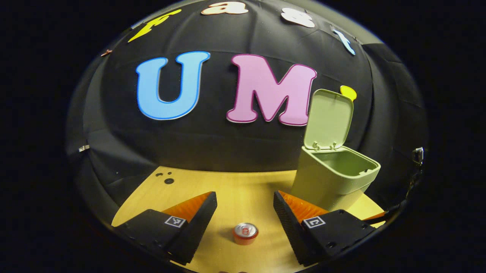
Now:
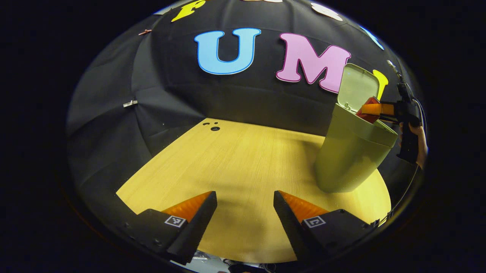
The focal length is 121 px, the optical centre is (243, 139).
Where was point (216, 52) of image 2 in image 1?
[157, 89]
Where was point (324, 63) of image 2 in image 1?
[284, 91]
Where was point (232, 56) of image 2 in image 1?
[174, 94]
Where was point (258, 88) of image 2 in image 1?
[207, 134]
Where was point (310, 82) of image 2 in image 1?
[268, 119]
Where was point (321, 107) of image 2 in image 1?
[285, 145]
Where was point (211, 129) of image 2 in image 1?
[165, 181]
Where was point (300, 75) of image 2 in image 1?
[255, 112]
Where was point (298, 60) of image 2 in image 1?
[253, 91]
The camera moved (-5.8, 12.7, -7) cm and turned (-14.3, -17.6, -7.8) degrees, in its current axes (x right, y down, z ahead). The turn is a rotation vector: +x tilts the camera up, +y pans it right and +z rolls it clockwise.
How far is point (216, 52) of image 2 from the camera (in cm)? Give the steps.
Match in image 1: (157, 89)
Lens distortion: too large to triangulate
Depth ≈ 43.6 cm
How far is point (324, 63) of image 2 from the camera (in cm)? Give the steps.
Match in image 1: (284, 91)
Lens distortion: too large to triangulate
Depth ≈ 35.8 cm
